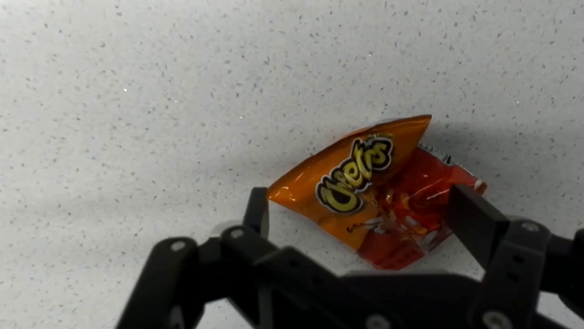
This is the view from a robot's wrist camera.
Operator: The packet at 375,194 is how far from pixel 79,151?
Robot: 21.2 centimeters.
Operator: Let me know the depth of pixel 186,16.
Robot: 21.7 centimeters.
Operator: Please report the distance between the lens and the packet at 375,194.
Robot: 21.5 centimeters.
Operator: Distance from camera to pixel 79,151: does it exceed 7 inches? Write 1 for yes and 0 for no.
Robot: 1
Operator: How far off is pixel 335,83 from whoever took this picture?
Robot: 23.1 centimeters.
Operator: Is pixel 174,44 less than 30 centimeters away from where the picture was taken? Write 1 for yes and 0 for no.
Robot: 1
